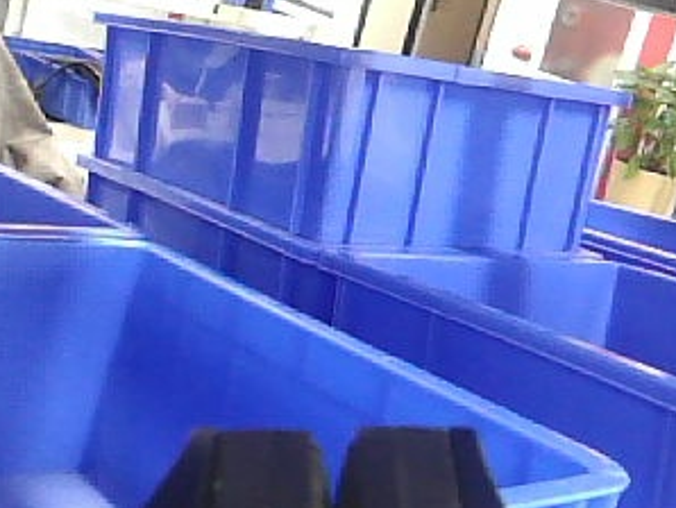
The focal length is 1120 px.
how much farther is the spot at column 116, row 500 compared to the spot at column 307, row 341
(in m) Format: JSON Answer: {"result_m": 0.123}
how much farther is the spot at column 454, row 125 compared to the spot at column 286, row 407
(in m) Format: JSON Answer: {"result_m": 0.342}
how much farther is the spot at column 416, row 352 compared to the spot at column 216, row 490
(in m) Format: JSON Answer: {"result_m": 0.646}
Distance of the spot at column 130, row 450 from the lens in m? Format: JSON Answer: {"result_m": 0.692}
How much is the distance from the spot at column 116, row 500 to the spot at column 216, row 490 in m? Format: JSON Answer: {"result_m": 0.616}
